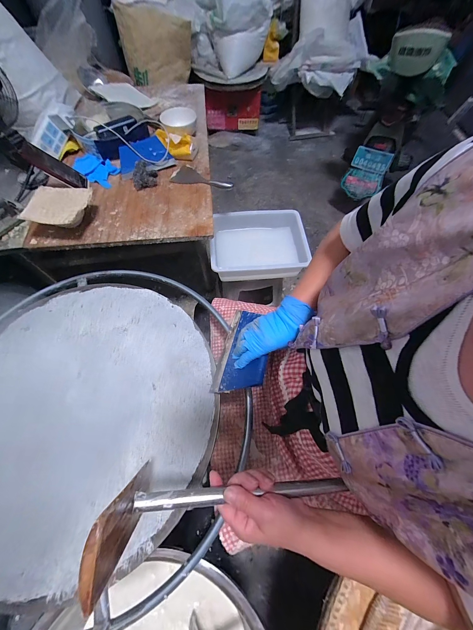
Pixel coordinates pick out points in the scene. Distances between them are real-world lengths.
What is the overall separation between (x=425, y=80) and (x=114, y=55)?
208.5 centimetres

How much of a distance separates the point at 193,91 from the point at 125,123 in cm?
44.7

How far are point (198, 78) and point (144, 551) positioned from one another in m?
2.467

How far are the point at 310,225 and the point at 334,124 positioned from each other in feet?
3.297

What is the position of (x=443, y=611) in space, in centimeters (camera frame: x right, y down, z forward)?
(22.8, 32.8, 25.2)

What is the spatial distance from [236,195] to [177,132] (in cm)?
79.0

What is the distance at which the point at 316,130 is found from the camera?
1.772m

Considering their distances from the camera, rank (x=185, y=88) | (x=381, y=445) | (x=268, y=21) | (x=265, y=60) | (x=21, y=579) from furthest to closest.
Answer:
(x=265, y=60)
(x=268, y=21)
(x=185, y=88)
(x=21, y=579)
(x=381, y=445)

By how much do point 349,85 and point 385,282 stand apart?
1904 millimetres

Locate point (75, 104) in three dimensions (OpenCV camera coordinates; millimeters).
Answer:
(-777, -1017, 1105)

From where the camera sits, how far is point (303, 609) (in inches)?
24.33

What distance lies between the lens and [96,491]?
411 mm

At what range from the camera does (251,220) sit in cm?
92.5

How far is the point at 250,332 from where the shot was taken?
436 mm

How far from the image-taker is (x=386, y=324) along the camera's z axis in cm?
21.5

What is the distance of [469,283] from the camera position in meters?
0.168

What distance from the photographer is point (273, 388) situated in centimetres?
53.2

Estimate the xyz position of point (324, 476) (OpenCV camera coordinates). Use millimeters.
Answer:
(160, 295, 418)

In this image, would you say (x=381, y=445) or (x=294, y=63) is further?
(x=294, y=63)

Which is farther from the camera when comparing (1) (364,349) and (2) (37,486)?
(2) (37,486)

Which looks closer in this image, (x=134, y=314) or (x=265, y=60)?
(x=134, y=314)

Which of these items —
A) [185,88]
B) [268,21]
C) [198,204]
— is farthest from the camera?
[268,21]

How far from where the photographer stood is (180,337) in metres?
0.531
